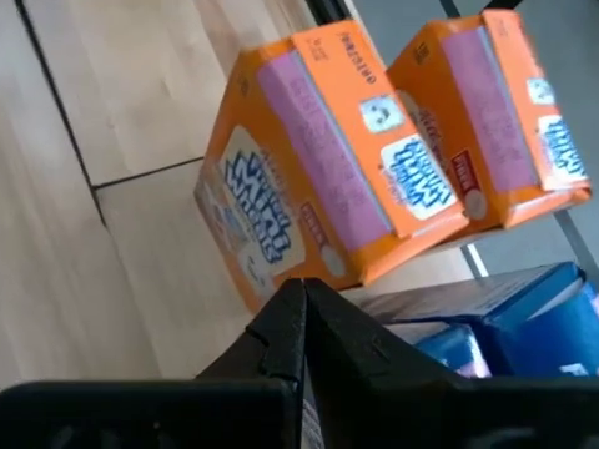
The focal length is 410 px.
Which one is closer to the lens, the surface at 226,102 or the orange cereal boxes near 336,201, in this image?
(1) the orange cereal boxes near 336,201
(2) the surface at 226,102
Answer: (1)
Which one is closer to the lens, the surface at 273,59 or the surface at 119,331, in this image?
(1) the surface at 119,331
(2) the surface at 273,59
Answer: (2)
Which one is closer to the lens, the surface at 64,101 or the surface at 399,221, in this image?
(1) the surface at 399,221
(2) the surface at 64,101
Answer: (1)
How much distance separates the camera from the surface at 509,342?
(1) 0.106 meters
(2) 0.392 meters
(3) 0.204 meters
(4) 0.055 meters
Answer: (1)
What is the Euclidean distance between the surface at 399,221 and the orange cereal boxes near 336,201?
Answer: 0.016 meters
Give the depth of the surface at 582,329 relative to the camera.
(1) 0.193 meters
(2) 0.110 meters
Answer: (2)
